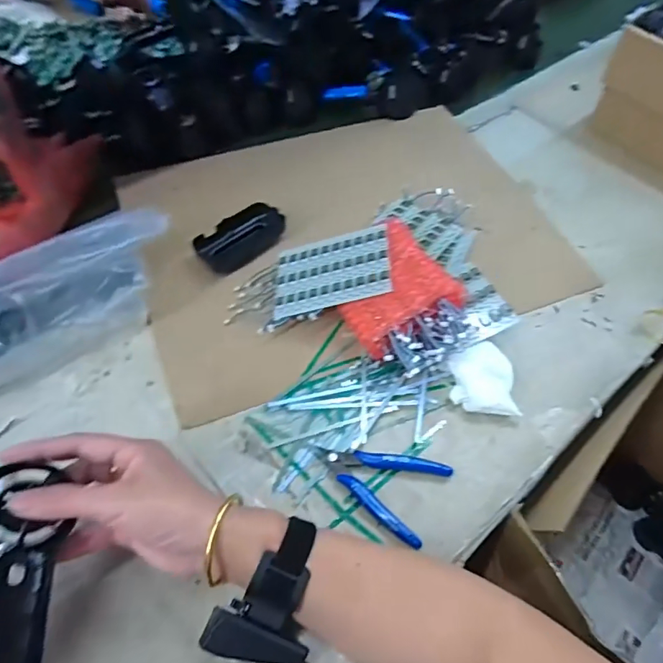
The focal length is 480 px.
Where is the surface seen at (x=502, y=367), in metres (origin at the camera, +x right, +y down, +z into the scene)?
(0.171, 0.037, 0.466)

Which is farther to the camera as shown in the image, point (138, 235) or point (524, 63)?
point (524, 63)

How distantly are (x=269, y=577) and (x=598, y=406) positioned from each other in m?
0.360

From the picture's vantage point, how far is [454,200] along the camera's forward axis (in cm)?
61.5

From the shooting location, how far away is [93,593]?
373 millimetres

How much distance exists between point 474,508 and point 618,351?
25.6 cm

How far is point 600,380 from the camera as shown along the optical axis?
48.3 cm

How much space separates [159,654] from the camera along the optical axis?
1.130 feet

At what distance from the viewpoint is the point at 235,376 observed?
0.497 meters

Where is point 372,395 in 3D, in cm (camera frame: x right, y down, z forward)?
(4.2, 6.6, 47.3)

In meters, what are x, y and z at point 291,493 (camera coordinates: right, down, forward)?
(-0.035, 0.145, 0.415)

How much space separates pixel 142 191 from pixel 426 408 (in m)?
0.471

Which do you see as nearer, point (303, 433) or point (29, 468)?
point (29, 468)

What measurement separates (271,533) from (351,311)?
24.2 centimetres

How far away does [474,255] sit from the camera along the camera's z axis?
1.972ft

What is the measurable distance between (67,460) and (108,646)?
0.472 ft

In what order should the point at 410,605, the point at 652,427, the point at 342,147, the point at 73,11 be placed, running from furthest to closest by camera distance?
the point at 73,11, the point at 652,427, the point at 342,147, the point at 410,605

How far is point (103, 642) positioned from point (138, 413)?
191 mm

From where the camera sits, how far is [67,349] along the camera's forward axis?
1.739 ft

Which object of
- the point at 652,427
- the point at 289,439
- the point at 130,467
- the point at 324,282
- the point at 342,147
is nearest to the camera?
the point at 130,467

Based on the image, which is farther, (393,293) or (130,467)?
(393,293)

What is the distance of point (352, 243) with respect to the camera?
538mm

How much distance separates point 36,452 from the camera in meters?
0.338
